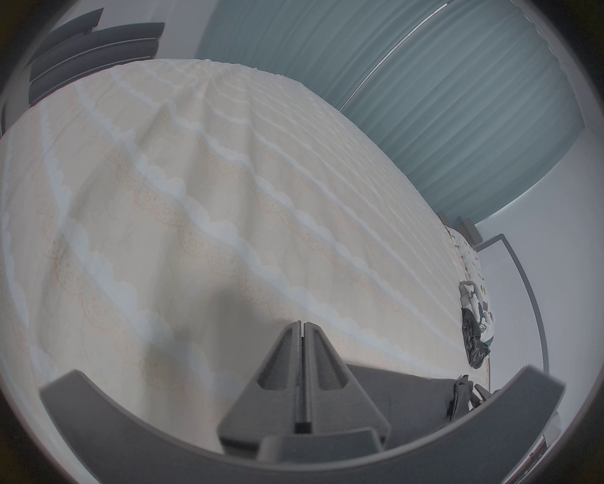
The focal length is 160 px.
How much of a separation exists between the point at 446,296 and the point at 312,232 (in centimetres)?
47.3

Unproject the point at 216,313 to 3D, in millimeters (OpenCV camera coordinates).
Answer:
(-52, 43, 88)

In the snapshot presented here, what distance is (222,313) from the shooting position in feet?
0.297

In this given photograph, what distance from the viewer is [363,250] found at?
0.205m

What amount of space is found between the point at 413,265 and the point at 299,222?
269 millimetres

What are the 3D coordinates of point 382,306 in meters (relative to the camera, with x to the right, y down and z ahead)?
(0.097, 0.078, 0.176)

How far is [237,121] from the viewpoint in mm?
191

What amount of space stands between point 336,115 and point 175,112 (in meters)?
0.744

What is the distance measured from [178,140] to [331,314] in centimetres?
22.6

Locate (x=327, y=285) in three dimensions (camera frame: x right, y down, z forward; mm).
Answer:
(24, 39, 147)

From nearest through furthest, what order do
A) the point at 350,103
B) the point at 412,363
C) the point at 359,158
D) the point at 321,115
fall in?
the point at 412,363 → the point at 359,158 → the point at 321,115 → the point at 350,103

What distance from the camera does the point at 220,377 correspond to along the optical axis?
71mm

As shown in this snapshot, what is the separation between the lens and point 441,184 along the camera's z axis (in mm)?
1073

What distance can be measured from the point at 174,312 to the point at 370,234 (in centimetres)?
24.5

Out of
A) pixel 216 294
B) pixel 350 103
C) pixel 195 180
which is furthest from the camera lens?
pixel 350 103

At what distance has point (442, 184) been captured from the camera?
3.503 ft

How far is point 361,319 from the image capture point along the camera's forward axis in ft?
0.493

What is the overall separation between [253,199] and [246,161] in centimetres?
5.0

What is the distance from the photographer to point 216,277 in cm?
9.8

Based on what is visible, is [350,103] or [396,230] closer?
[396,230]

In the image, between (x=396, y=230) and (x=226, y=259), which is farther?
(x=396, y=230)

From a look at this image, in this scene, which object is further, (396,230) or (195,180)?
(396,230)

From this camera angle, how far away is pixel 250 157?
166mm
